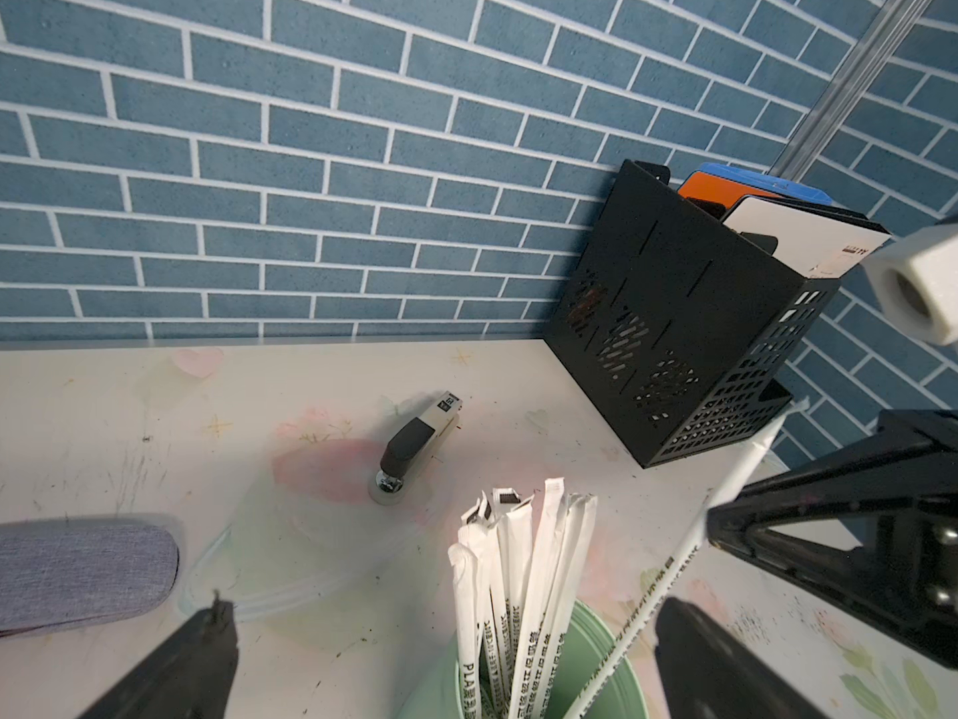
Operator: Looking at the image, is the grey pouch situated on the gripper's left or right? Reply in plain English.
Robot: Aligning the TCP with the grey pouch requires a shift to the left.
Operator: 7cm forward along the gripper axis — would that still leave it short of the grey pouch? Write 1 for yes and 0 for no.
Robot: 1
